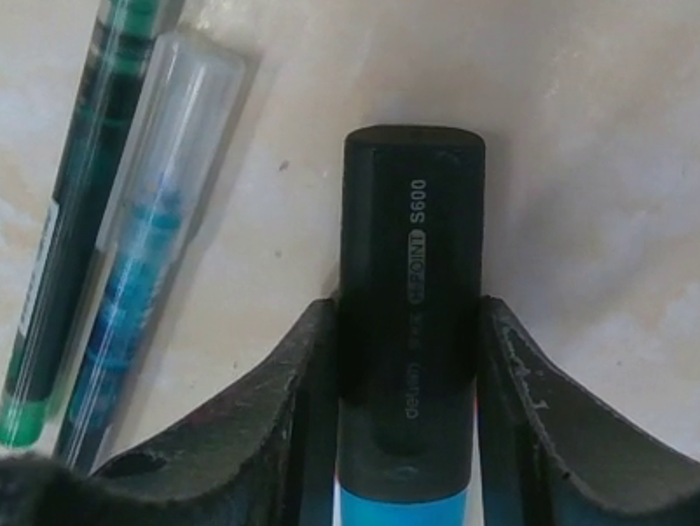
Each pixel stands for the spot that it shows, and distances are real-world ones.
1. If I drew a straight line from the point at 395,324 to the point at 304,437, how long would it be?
Close to 5.3 cm.
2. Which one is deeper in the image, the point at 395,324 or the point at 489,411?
Looks like the point at 395,324.
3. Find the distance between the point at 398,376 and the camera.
The point at 398,376 sits about 13.8 cm away.
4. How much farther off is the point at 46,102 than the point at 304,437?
5.4 cm.
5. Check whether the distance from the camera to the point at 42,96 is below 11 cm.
No
